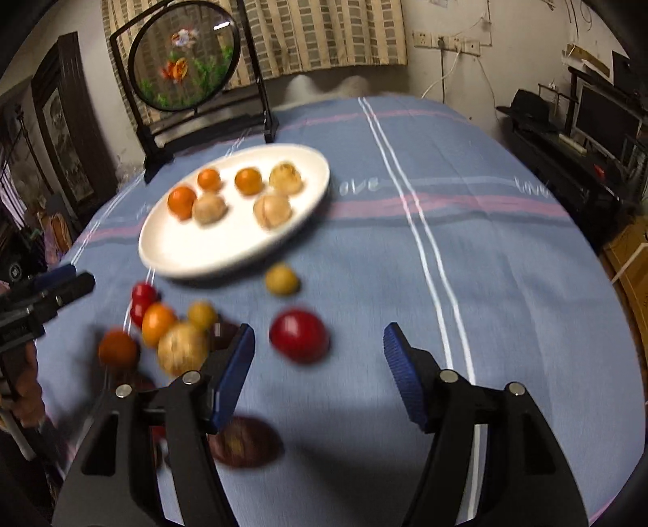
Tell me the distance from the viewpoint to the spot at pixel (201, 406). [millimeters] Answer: 64 millimeters
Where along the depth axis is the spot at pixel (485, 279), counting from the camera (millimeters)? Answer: 171 millimeters
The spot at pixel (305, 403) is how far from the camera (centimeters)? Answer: 14.1 centimeters
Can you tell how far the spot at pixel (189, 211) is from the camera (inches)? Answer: 11.7 inches
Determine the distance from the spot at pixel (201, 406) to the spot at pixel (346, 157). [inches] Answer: 13.8 inches
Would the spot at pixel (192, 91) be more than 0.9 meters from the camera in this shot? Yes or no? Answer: no
